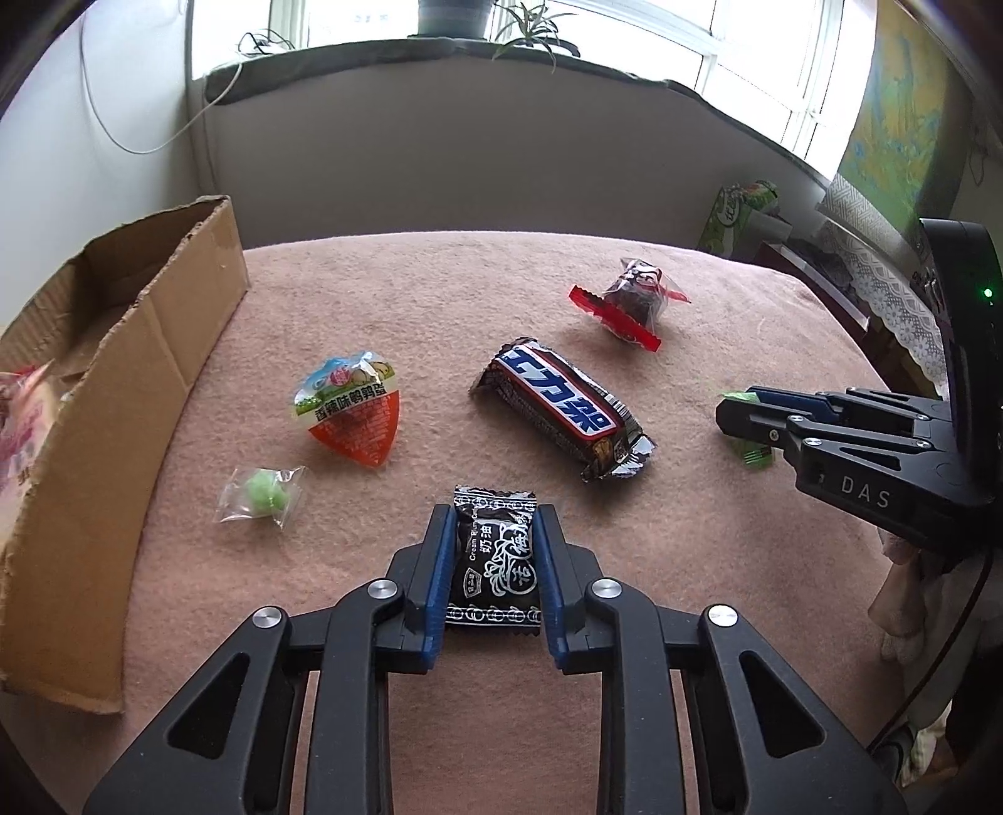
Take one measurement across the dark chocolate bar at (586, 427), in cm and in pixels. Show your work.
Actual size ~ 7.6 cm
Edge pixels: (494, 355), (640, 470)
Size in the image = sqrt((640 - 494)**2 + (470 - 355)**2) = 186 px
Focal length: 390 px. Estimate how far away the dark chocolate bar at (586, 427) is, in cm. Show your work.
Distance = focal length * actual size / size in the image = 390 * 7.6 / 186 = 15.9 cm
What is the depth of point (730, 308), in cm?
26.2
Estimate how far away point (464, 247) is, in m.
0.253
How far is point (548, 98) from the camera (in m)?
0.501
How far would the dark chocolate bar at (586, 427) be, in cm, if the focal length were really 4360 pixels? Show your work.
Distance = focal length * actual size / size in the image = 4360 * 7.6 / 186 = 178.2 cm
